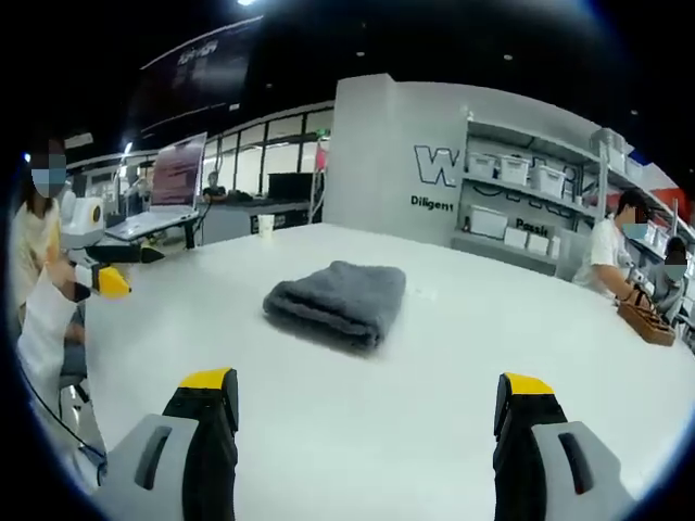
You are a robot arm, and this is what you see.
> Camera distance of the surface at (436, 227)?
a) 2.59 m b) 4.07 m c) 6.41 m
a) 2.59 m
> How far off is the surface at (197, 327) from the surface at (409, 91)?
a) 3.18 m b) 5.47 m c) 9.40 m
a) 3.18 m
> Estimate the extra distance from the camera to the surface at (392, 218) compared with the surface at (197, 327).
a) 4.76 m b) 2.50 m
b) 2.50 m
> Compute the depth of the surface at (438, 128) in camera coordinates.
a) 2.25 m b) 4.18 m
a) 2.25 m
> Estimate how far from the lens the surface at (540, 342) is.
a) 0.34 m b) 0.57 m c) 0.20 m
a) 0.34 m
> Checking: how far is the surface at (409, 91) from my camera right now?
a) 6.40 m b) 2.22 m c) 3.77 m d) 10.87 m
b) 2.22 m
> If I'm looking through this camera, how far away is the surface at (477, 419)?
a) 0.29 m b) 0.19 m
b) 0.19 m
